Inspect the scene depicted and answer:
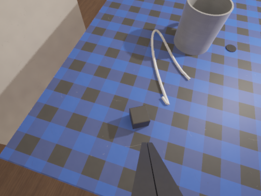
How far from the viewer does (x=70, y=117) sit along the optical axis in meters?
0.241

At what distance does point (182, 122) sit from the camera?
0.777ft

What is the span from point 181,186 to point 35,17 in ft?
2.316

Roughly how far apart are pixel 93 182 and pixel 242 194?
0.688 feet

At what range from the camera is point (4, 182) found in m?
0.850

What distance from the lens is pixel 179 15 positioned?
14.97 inches

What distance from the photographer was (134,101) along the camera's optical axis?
0.257 meters

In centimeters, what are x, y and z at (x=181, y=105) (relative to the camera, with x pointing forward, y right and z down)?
(25.3, 9.3, 1.5)

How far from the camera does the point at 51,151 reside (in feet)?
0.701

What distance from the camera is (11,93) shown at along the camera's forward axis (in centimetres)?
53.0

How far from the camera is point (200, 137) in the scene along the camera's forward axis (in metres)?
0.224

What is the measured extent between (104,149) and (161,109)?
0.117 metres

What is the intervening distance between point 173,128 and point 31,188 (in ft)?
3.371

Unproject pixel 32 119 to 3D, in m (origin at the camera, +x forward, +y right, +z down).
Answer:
(0.240, -0.165, 0.037)
